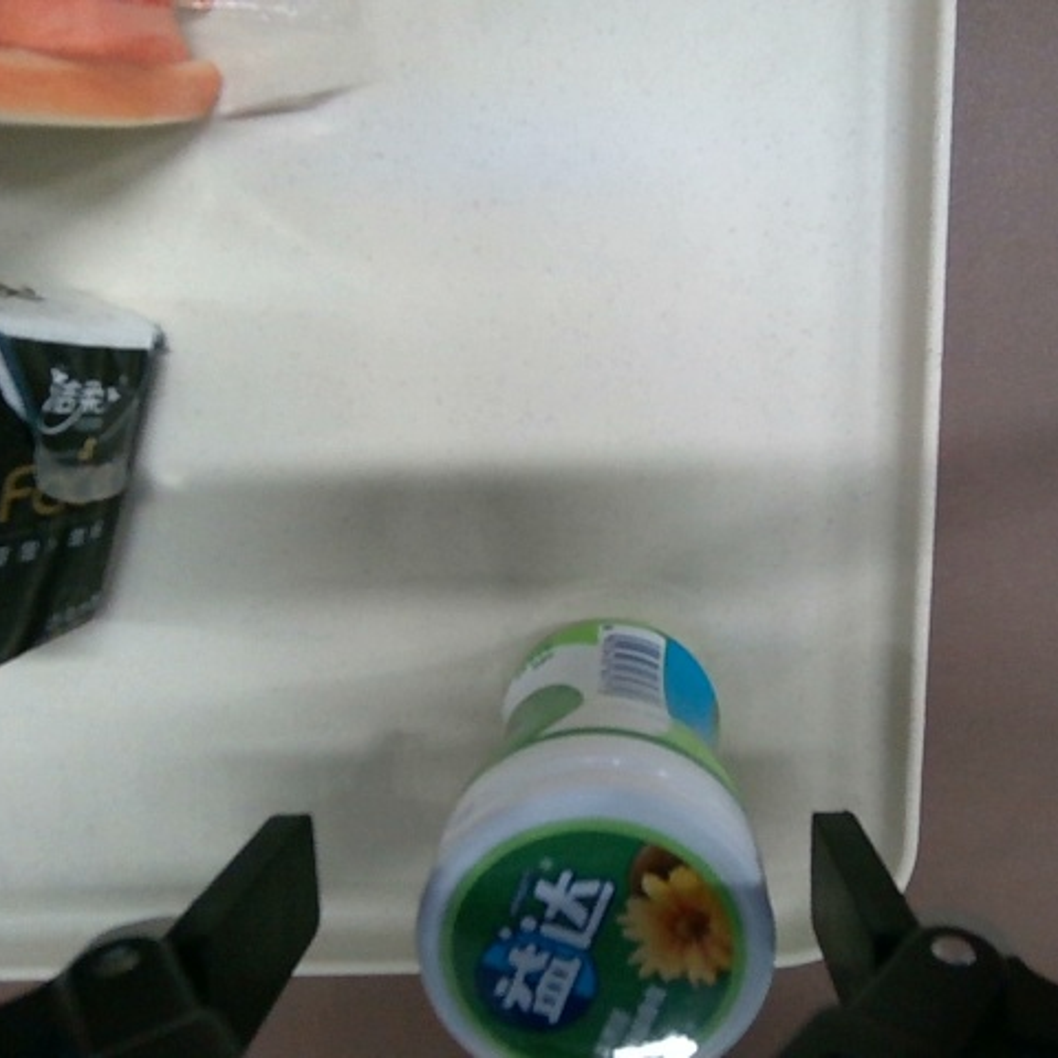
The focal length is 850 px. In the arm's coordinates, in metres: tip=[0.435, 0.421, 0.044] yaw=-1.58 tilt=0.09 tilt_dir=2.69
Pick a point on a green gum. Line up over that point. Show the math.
Green gum: at (598, 904)
Where the gripper would land: (571, 821)
Offset right in the image ≈ 0.007 m
Offset up in the image ≈ 0.003 m
Image right, in the arm's axes = (cos(yaw), sin(yaw)) = (cos(-1.58), sin(-1.58)) = (-0.009, -1.000)
Image up, in the arm's axes = (-sin(yaw), cos(yaw)) = (1.000, -0.009)
Move = offset right · image right + offset up · image up = 0.007 · (-0.009, -1.000) + 0.003 · (1.000, -0.009) = (0.003, -0.007) m
New position = tip + move = (0.435, 0.421) + (0.003, -0.007) = (0.438, 0.414) m
Length of the move = √(0.003² + (-0.007)²) = 0.008 m
Lined up to begin with (within 0.02 m)? 0.008 < 0.02, so yes
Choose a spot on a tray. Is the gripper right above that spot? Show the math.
Tray: at (571, 331)
Where the gripper would land: (571, 821)
Offset right in the image ≈ -0.002 m
Offset up in the image ≈ 0.088 m
Image right, in the arm's axes = (cos(yaw), sin(yaw)) = (cos(-1.58), sin(-1.58)) = (-0.009, -1.000)
Image up, in the arm's axes = (-sin(yaw), cos(yaw)) = (1.000, -0.009)
Move = offset right · image right + offset up · image up = -0.002 · (-0.009, -1.000) + 0.088 · (1.000, -0.009) = (0.088, 0.001) m
New position = tip + move = (0.435, 0.421) + (0.088, 0.001) = (0.523, 0.422) m
Length of the move = √(0.088² + 0.001²) = 0.088 m
Lined up (within 0.02 m)? 0.088 ≥ 0.02, so no
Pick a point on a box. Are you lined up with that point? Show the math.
Box: at (12, 510)
Where the gripper would land: (571, 821)
Offset right in the image ≈ -0.101 m
Offset up in the image ≈ 0.058 m
Image right, in the arm's axes = (cos(yaw), sin(yaw)) = (cos(-1.58), sin(-1.58)) = (-0.009, -1.000)
Image up, in the arm's axes = (-sin(yaw), cos(yaw)) = (1.000, -0.009)
Move = offset right · image right + offset up · image up = -0.101 · (-0.009, -1.000) + 0.058 · (1.000, -0.009) = (0.059, 0.100) m
New position = tip + move = (0.435, 0.421) + (0.059, 0.100) = (0.494, 0.521) m
Length of the move = √(0.059² + 0.100²) = 0.116 m
Lined up (within 0.02 m)? 0.116 ≥ 0.02, so no
